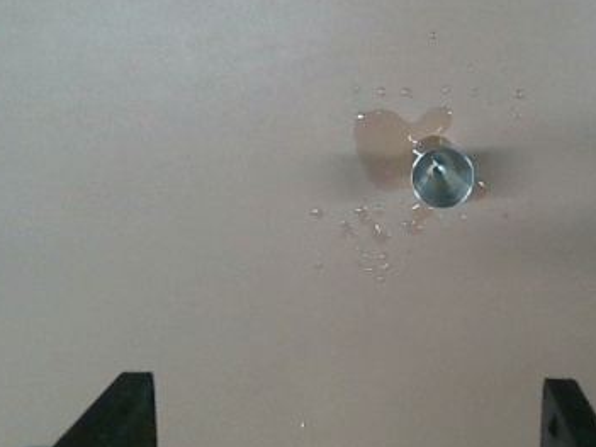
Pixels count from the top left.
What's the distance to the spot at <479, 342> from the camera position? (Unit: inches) 25 in
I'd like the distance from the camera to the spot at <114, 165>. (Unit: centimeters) 65 cm
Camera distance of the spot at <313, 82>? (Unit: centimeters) 61 cm
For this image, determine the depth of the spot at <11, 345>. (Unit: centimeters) 71 cm
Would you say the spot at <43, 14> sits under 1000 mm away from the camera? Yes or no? yes
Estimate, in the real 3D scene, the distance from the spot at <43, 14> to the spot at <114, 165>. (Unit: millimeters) 153 mm
